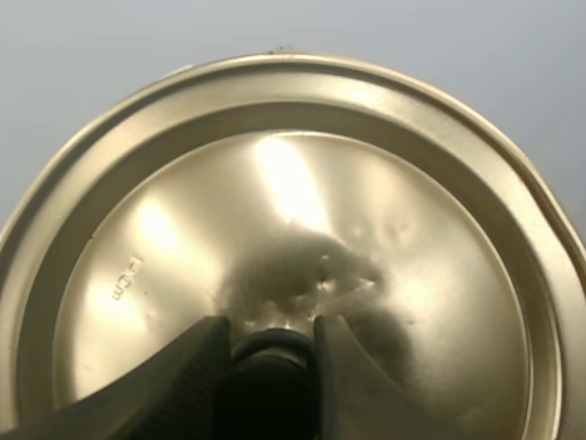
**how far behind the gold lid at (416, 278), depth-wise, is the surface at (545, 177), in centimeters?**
36.8cm

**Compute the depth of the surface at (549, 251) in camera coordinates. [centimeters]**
12.9cm

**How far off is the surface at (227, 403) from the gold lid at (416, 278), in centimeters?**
6.2cm

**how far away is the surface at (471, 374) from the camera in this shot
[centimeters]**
13.6cm

